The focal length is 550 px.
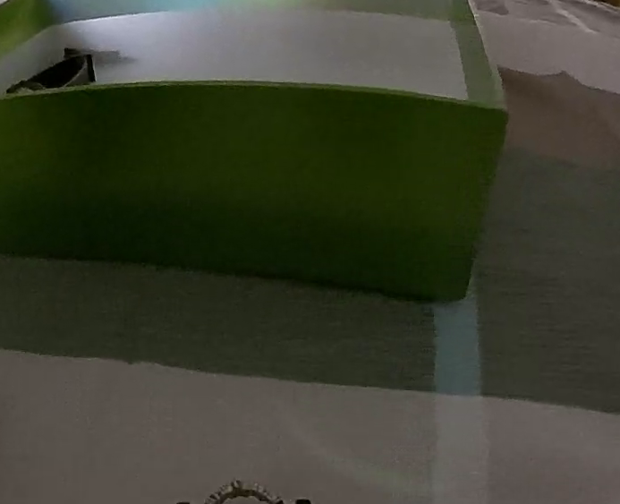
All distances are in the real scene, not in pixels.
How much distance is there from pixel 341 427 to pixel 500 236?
112mm

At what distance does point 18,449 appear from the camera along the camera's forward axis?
0.461ft

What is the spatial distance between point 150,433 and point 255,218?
74mm

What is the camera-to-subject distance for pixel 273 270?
0.191 metres

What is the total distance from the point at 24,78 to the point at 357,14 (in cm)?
21.2

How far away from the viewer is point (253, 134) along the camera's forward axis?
155 mm

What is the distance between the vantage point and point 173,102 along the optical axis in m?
0.151

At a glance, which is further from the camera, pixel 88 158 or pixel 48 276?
pixel 48 276

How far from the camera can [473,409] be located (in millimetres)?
155

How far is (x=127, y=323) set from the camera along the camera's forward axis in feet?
0.588

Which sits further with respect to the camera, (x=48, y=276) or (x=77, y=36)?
(x=77, y=36)

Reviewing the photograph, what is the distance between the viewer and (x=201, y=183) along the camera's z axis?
0.556ft

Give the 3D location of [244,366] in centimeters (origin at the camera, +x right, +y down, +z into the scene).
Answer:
(-2.0, 3.5, 16.6)

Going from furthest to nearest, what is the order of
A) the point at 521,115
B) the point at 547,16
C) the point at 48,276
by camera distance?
the point at 547,16 → the point at 521,115 → the point at 48,276

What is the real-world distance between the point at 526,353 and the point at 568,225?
0.083m

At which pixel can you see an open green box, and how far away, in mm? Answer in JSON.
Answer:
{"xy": [164, 182], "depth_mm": 171}

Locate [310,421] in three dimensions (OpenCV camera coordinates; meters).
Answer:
(0.001, 0.048, 0.151)

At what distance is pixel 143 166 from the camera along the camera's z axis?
0.168 m
